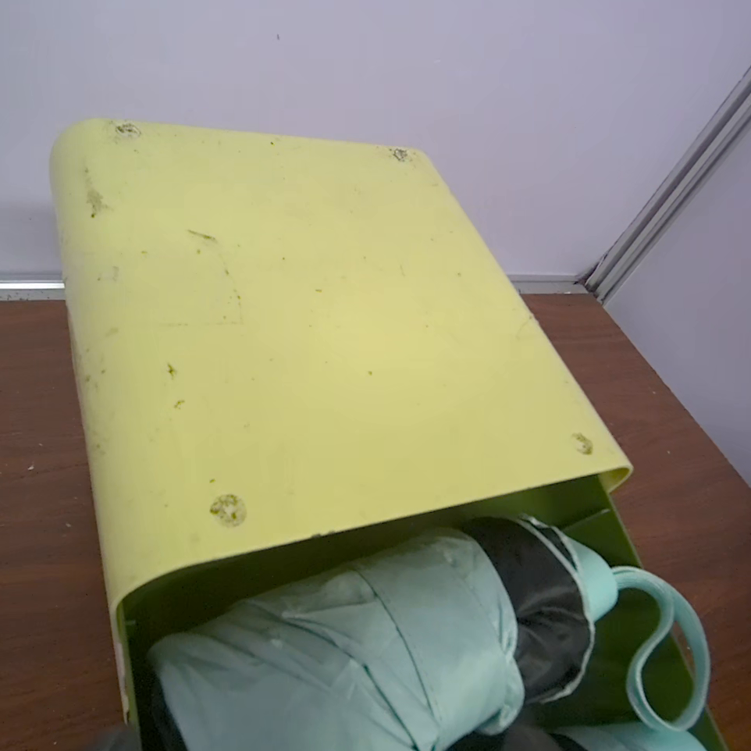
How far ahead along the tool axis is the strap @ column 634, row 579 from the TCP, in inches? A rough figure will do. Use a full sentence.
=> The strap @ column 634, row 579 lies ahead of the gripper tips, along the gripper axis, by 4 inches.
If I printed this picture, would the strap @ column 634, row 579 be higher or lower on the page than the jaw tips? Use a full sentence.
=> The strap @ column 634, row 579 is higher in the picture.
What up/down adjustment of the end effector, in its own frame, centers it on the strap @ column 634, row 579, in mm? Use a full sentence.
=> The up/down move of the end effector in its own frame that lines it up with the strap @ column 634, row 579 is 48 millimetres down.
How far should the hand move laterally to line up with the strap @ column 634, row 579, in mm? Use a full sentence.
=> Measured left/right from the fingertips, the strap @ column 634, row 579 sits 125 millimetres right.
